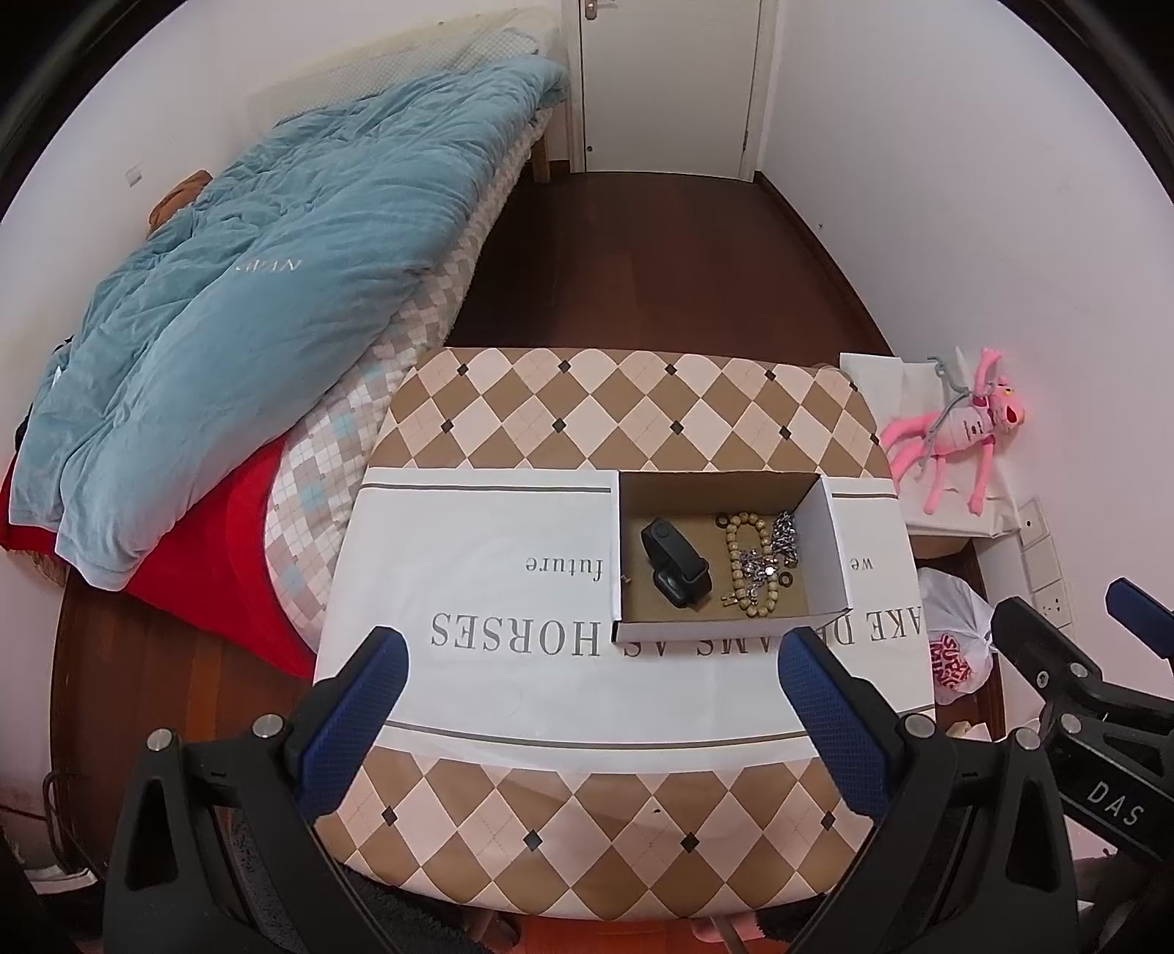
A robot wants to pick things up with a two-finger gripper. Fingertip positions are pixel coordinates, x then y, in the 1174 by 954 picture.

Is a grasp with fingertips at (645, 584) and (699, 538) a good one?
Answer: Yes

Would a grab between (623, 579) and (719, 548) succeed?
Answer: No

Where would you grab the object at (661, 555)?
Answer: [[667, 614], [677, 517]]

